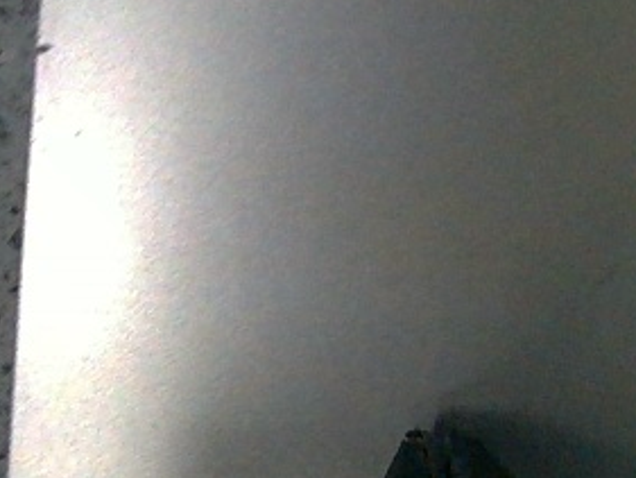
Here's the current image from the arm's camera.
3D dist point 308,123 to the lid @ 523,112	2.4 centimeters
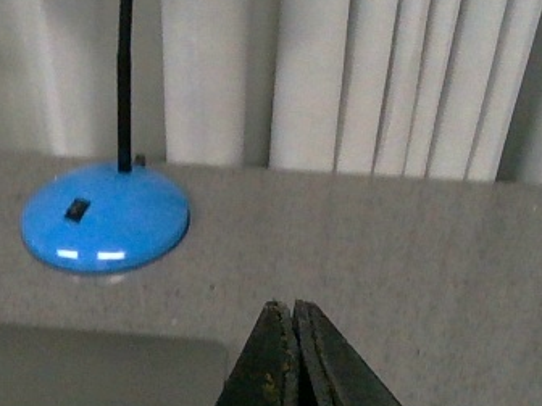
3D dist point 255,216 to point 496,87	24.0 centimeters
